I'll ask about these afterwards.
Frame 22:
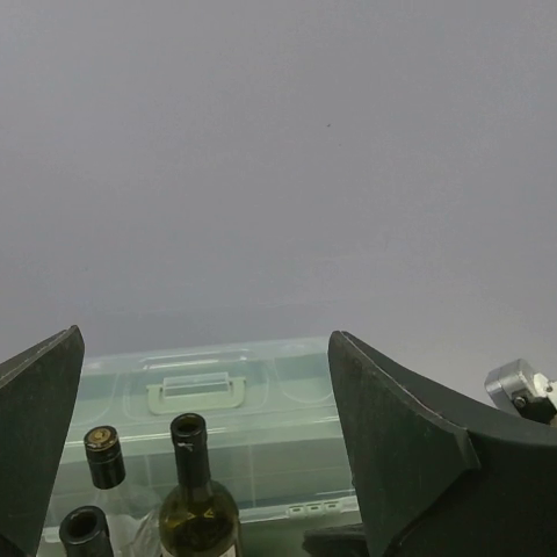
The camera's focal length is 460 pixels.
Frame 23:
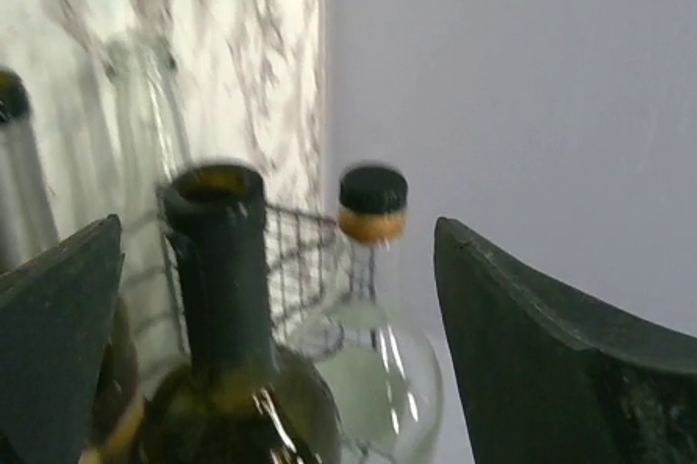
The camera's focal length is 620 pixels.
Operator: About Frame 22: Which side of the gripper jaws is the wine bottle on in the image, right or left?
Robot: Left
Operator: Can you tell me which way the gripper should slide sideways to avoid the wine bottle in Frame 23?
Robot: Right
